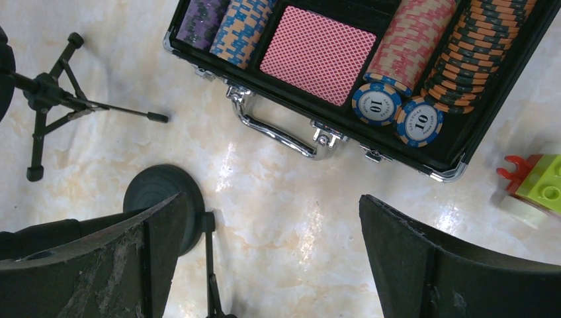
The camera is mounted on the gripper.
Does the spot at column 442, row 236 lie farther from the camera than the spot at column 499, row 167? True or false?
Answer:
False
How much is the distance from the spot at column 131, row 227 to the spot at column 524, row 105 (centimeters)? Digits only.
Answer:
27.8
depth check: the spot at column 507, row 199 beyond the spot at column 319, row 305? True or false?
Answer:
False
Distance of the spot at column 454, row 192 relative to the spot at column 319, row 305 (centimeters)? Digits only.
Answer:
16.1
